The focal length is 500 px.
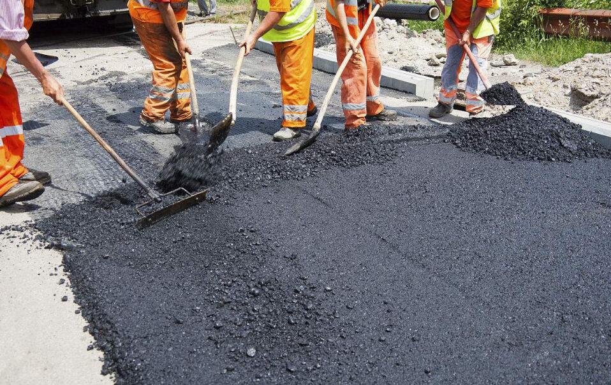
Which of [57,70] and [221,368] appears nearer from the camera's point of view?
[221,368]

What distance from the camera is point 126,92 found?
217 inches

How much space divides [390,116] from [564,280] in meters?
2.59

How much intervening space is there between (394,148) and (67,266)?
8.07 ft

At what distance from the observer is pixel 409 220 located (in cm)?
299

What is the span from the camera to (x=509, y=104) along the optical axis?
15.8 ft

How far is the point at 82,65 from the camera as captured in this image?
669cm

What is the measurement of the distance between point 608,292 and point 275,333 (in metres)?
1.58

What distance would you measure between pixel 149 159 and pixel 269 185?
3.57ft

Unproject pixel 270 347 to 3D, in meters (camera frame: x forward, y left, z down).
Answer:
(2.08, 0.15, 0.64)

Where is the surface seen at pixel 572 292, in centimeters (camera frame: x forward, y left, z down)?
(237, -126, 48)

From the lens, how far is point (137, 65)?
6.72 meters

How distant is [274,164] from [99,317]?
1.70 metres

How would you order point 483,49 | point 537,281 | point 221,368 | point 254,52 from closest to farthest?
1. point 221,368
2. point 537,281
3. point 483,49
4. point 254,52

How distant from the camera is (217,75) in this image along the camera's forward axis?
6250mm

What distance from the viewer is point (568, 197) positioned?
327cm

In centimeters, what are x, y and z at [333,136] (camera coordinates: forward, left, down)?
(416, -24, -46)

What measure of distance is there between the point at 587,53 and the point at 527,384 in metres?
5.16

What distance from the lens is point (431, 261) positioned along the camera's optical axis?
2605 mm

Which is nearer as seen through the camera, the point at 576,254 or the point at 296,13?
the point at 576,254

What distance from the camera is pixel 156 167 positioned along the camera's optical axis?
3.72 meters

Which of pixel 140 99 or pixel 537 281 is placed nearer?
pixel 537 281

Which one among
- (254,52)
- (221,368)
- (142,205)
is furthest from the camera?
(254,52)
